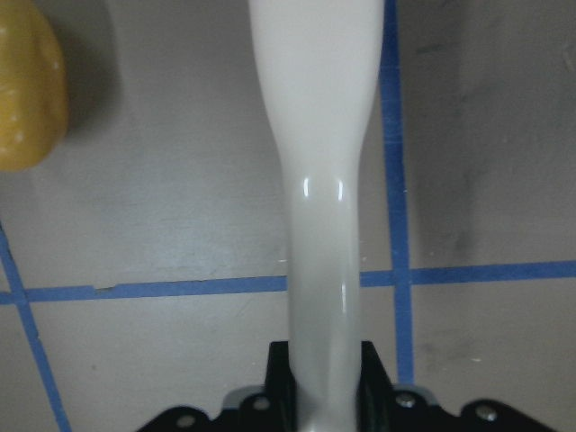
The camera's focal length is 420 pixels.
Camera-to-spot at <436, 364> range, in cm?
Answer:
25.0
Is the spot at <32, 366> nearer to the camera than the spot at <428, 269>, or the other way round?
Answer:
spot at <428, 269>
camera distance: the spot at <403, 210> less than the spot at <291, 302>? Yes or no?
Answer:
no
